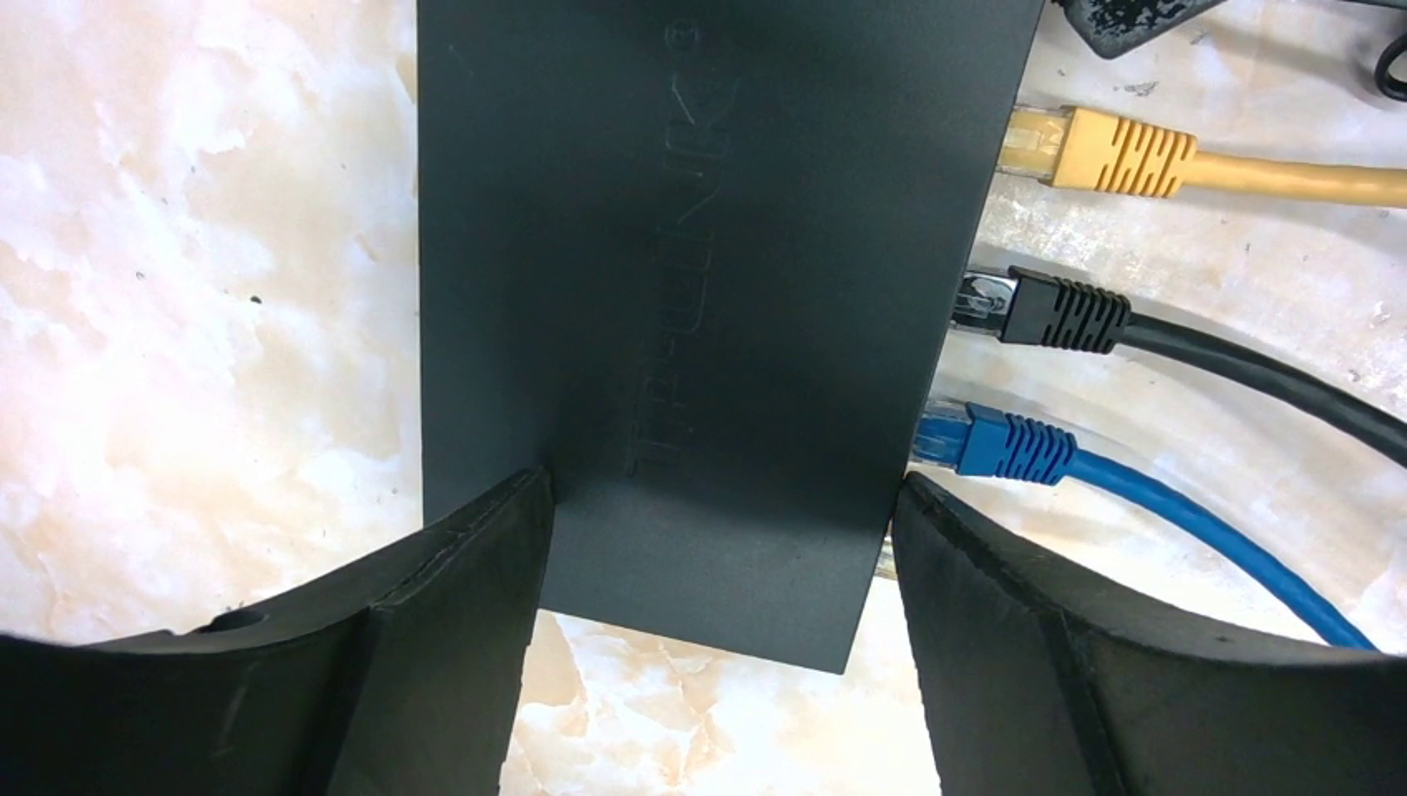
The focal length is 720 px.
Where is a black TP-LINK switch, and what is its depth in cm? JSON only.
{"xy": [697, 249], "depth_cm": 12.7}
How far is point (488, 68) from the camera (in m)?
0.119
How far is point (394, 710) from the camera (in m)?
0.078
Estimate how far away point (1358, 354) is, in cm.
14.3
